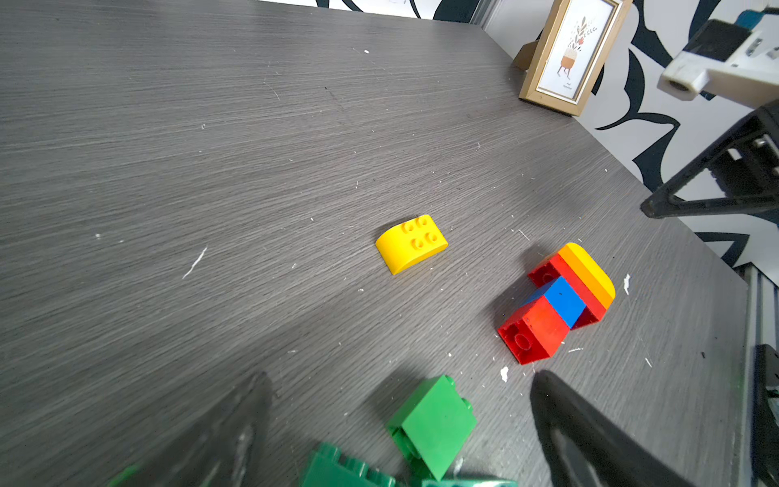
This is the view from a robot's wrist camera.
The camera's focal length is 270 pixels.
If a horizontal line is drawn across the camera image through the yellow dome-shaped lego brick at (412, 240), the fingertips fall below it.
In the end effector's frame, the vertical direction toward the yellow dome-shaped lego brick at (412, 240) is down.
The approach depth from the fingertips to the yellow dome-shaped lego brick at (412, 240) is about 14.1 centimetres.
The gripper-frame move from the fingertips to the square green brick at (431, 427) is 1.9 centimetres to the right, 7.1 centimetres down and 2.8 centimetres forward.
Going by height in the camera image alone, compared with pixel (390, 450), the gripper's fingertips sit higher.
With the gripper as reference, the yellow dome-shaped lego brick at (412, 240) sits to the right.
